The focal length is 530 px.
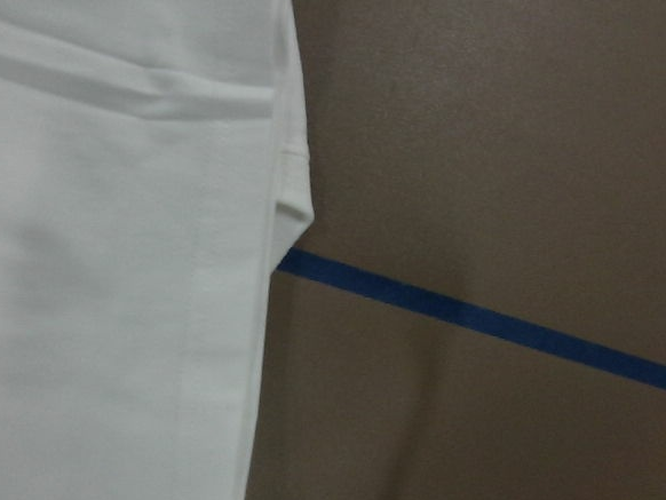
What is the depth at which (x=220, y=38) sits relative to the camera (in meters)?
0.190

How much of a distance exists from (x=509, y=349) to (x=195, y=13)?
0.575ft

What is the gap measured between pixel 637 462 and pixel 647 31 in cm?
18.6

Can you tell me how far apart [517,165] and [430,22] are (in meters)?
0.067

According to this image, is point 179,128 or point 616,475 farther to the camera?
point 616,475

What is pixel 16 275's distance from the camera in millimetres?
178

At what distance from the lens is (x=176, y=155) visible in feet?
0.616

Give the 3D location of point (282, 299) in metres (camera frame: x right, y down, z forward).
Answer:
(-0.019, 0.019, 0.199)

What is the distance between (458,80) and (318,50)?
5.7 centimetres

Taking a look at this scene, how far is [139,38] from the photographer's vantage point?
0.186 meters

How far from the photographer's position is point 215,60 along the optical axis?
0.190m

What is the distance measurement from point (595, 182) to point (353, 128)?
0.106m

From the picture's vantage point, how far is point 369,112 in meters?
0.206

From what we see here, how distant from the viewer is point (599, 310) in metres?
0.221

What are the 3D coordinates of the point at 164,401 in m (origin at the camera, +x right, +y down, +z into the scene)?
(-0.059, 0.053, 0.185)

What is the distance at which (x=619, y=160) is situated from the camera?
8.84 inches

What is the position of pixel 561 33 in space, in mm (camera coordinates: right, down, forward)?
(96, -91, 222)

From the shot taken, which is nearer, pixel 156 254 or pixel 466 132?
pixel 156 254

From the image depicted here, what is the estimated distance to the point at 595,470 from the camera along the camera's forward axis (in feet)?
0.719

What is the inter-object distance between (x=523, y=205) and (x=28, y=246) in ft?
0.606

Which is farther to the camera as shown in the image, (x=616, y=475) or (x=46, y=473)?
(x=616, y=475)
